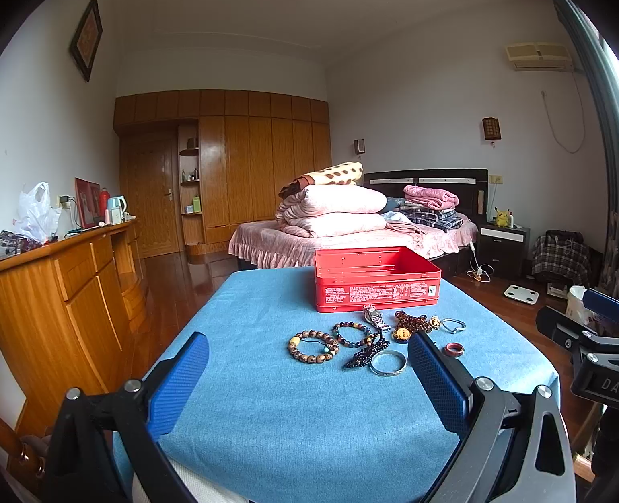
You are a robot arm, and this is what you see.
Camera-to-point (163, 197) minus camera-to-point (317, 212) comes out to 1.9 meters.
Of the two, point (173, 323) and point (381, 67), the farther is point (381, 67).
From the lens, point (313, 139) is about 4.0 meters away.
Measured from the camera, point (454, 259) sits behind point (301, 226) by 0.3 meters.
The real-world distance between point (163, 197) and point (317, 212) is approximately 3.1 meters.
